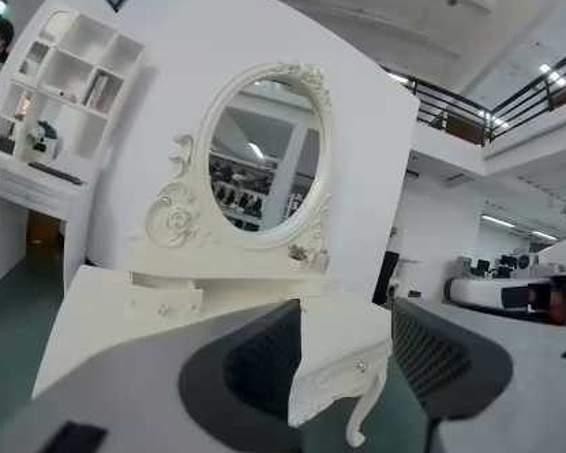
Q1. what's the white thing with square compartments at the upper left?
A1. it's a white shelf unit with open cubbies.

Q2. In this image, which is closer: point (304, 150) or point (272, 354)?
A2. point (272, 354)

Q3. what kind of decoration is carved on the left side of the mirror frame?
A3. a rose with curly scrolls

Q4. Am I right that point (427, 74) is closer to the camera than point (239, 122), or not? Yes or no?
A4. no

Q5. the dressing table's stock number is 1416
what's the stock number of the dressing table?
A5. 1416

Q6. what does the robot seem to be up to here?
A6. opening or closing a vanity drawer

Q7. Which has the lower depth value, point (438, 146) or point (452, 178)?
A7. point (438, 146)

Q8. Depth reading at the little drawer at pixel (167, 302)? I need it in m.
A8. 0.43

